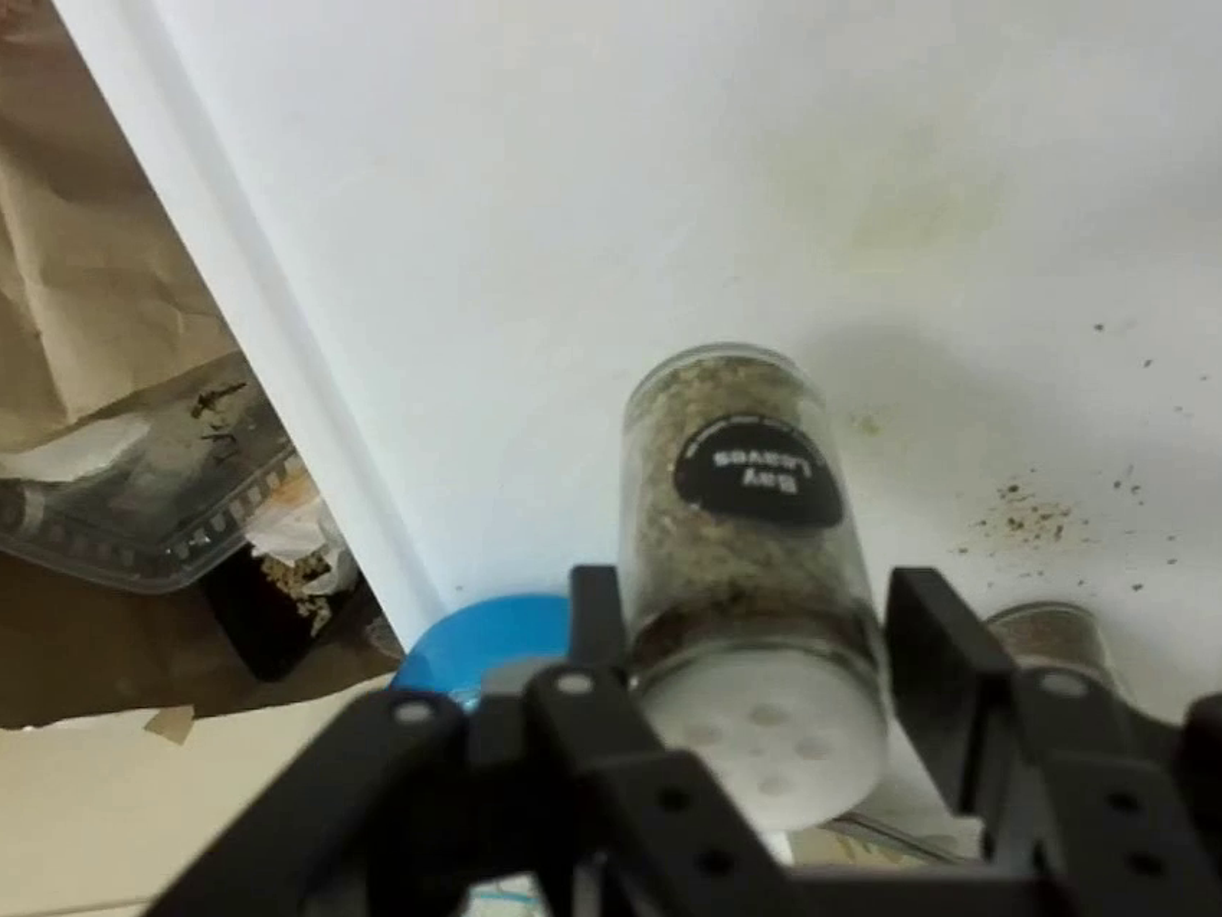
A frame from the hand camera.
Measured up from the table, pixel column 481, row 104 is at 0 centimeters.
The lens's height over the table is 24 centimeters.
